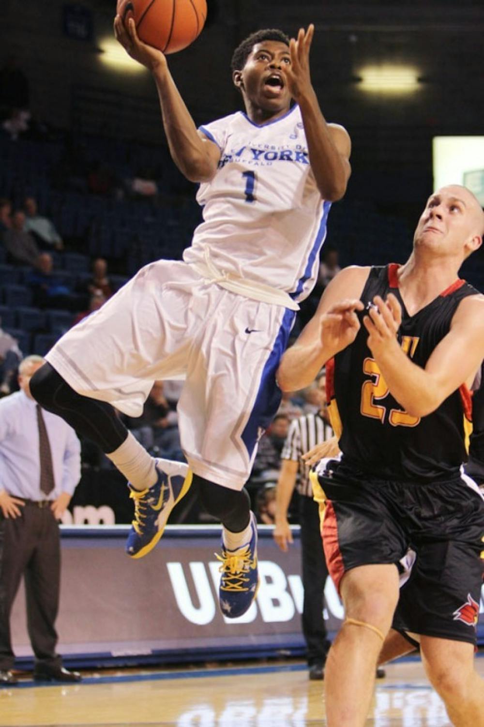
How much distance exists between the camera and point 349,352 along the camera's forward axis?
4156 mm

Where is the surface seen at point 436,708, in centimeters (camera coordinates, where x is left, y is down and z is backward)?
(-115, 203, -652)

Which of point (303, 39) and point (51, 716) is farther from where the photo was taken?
point (51, 716)

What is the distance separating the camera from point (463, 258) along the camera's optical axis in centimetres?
436

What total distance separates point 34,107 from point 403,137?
275 inches

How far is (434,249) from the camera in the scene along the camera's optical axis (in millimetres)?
4094

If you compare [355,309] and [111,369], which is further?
[111,369]

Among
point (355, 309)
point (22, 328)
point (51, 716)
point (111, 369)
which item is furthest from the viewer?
point (22, 328)

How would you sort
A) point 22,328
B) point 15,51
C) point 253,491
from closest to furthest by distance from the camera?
point 253,491 < point 22,328 < point 15,51

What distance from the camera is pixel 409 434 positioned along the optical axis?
158 inches

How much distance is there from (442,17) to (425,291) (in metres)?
17.2

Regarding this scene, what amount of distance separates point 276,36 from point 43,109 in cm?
1506

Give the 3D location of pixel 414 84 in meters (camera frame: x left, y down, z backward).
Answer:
(-3.24, -5.24, -20.77)

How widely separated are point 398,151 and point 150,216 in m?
6.20

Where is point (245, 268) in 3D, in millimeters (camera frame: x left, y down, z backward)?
(-15, -382, -4457)

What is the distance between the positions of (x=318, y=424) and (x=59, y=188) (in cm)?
943

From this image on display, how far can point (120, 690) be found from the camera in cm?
720

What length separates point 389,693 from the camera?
7.14 metres

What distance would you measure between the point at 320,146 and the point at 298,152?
16.9 inches

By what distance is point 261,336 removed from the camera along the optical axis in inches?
175

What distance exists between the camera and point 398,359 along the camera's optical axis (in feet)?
11.6

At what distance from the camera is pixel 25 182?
52.2 feet

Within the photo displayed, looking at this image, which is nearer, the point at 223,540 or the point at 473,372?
the point at 473,372
